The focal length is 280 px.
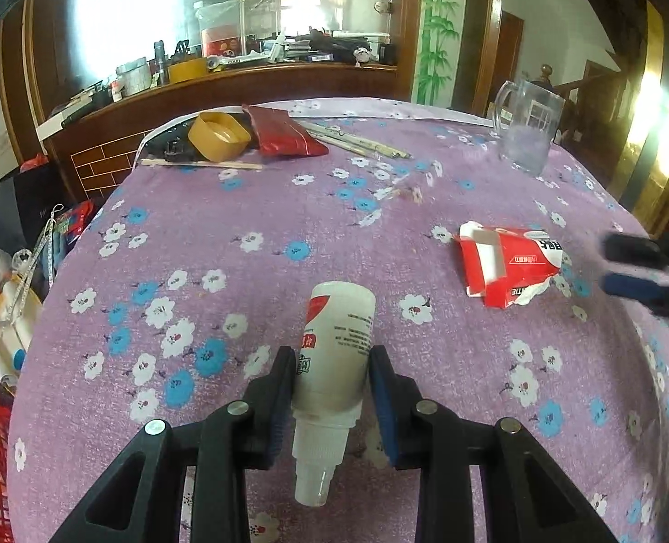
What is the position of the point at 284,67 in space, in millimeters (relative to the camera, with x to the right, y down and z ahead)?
(-116, -485, 532)

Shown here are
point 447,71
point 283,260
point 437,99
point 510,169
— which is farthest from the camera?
point 437,99

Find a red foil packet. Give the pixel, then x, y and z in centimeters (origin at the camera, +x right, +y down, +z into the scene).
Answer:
[284, 131], at (-6.2, -17.5, 31.7)

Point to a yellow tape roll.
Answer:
(218, 136)

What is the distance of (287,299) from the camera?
17.1 centimetres

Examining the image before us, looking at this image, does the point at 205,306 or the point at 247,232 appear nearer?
the point at 205,306

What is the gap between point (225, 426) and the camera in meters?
0.066

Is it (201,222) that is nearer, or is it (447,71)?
(201,222)

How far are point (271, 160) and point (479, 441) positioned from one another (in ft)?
1.067

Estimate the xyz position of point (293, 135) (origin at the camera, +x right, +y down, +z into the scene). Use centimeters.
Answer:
(-5.0, -16.7, 31.3)

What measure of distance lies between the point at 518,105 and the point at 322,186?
349mm

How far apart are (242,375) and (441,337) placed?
4.53 inches

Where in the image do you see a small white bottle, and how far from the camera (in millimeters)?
[335, 355], 105 millimeters

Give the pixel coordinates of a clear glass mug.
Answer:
(527, 127)

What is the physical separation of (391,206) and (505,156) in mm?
295

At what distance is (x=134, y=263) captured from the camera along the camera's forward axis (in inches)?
7.37

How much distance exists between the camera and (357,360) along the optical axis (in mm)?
107

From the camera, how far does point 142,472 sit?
0.047 m

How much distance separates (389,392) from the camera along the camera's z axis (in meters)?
0.085

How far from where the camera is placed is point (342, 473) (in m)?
0.103

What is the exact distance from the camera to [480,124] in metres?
0.486
